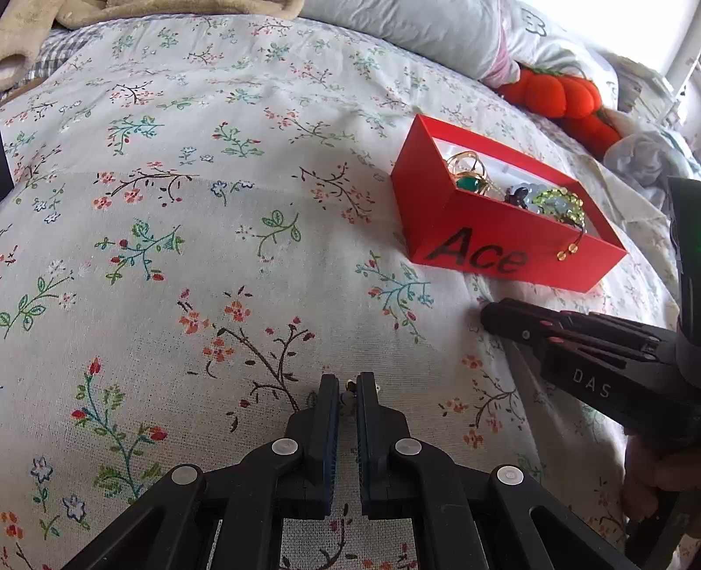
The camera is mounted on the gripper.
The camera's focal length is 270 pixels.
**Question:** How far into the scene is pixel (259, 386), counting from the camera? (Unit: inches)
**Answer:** 4.5

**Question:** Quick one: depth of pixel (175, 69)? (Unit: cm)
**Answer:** 27.2

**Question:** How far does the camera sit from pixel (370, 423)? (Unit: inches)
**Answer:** 3.4

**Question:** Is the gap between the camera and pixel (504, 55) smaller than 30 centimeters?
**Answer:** No

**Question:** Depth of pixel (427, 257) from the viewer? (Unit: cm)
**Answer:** 19.0

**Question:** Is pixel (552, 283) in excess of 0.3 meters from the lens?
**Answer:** No

